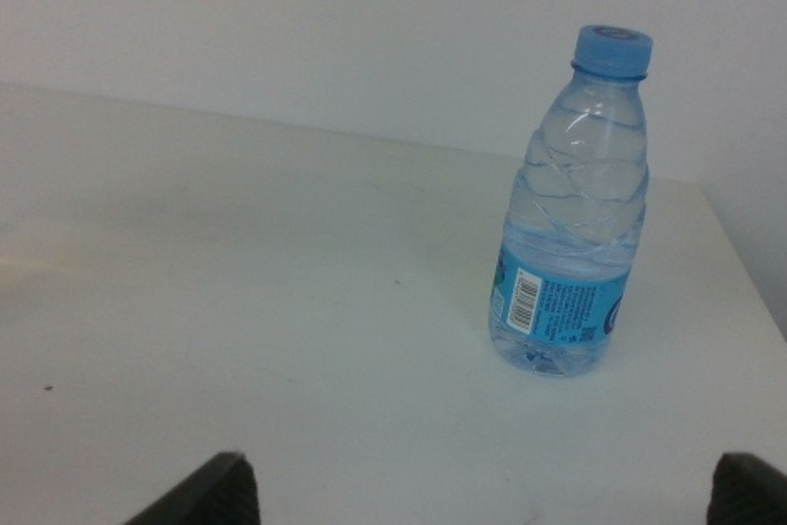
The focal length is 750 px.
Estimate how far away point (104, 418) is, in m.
0.33
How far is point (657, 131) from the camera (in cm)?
62.2
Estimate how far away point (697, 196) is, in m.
0.62
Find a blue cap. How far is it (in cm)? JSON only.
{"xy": [612, 52], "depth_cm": 30.5}
